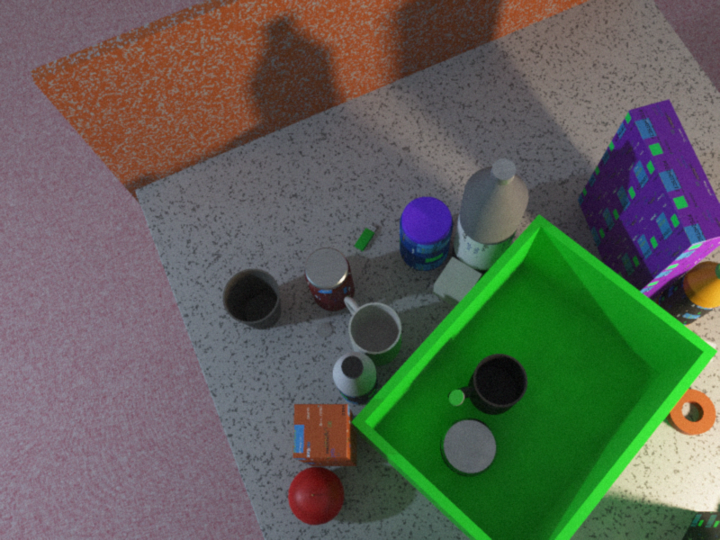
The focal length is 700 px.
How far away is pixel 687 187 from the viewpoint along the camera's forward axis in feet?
2.925

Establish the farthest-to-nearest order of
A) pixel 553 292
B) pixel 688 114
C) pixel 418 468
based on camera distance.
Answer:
pixel 688 114 > pixel 553 292 > pixel 418 468

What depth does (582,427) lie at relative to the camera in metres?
1.084

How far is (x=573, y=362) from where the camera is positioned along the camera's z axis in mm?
1116

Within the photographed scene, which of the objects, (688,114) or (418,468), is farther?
(688,114)

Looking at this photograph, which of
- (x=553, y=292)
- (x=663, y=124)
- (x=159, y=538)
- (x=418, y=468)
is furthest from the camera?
(x=159, y=538)

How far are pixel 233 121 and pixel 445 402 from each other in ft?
1.922

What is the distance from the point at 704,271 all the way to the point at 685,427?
9.66 inches

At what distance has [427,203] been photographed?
3.523 feet

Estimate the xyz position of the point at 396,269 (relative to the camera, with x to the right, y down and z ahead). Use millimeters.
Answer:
(61, -1, 1184)

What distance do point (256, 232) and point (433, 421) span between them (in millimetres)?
438

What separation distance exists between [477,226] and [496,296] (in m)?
0.217

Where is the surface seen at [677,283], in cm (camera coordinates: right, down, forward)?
(47.5, 2.1, 105.6)

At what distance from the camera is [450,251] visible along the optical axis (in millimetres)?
1189

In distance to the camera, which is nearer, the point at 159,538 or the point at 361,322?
the point at 361,322

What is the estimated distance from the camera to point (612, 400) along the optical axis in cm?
109.4

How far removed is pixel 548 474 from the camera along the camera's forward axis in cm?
106.4

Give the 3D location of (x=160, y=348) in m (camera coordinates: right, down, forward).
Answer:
(-0.548, 0.217, 1.938)

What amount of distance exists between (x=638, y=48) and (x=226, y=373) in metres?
0.940

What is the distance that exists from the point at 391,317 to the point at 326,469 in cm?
24.9

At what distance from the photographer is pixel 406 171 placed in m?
1.240

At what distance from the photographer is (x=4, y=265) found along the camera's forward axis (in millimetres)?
2042
